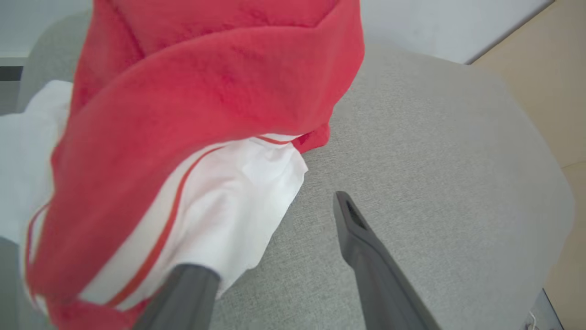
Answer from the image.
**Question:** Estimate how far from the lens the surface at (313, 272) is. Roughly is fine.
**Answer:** 6 inches.

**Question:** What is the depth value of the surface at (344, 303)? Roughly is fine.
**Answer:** 6 inches.

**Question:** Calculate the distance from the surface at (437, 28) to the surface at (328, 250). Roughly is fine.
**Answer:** 28 inches.

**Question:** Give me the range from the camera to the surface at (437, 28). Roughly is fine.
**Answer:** 22 inches.

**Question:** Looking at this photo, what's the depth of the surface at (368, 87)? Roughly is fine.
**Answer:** 10 inches.

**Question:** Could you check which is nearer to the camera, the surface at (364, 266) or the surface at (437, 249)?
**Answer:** The surface at (364, 266).

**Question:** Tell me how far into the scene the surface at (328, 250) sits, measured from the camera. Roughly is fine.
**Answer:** 6 inches.

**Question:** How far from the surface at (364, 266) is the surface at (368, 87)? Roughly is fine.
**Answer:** 9 inches.

